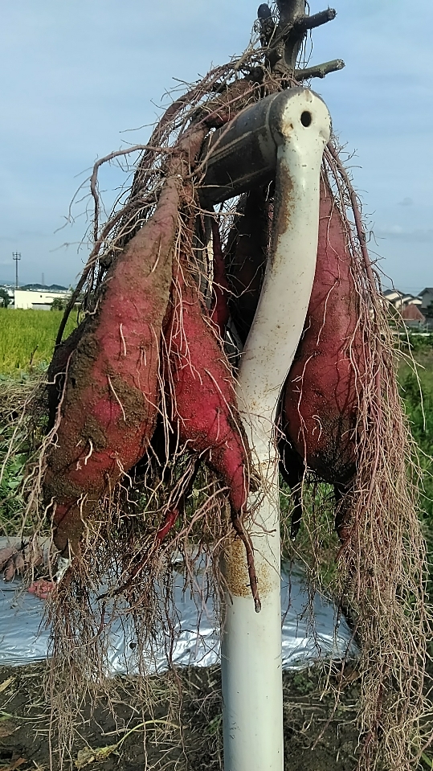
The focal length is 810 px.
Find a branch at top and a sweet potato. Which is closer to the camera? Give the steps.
Branch at top: pixel (319, 70), depth ≈ 56.3 cm
Sweet potato: pixel (112, 377), depth ≈ 49.0 cm
Comparison: 49.0 < 56.3
Answer: sweet potato
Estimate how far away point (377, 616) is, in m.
0.630
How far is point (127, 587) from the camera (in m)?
0.573
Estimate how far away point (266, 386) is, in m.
0.560
